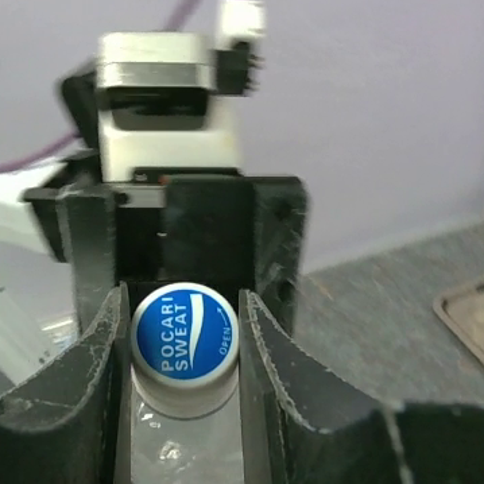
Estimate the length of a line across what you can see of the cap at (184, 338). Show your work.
Real size ≈ 3.5 cm
Endpoints: (184, 282), (184, 417)
Size in the image = 417 - 282 = 135 px
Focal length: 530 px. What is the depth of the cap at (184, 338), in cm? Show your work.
Distance from the camera = focal length * real size / size in the image = 530 * 3.5 / 135 = 13.7 cm
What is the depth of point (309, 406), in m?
0.074
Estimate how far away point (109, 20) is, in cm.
68.7
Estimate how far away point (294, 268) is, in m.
0.217
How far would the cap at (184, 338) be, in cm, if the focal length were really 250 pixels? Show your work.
Distance from the camera = focal length * real size / size in the image = 250 * 3.5 / 135 = 6.5 cm
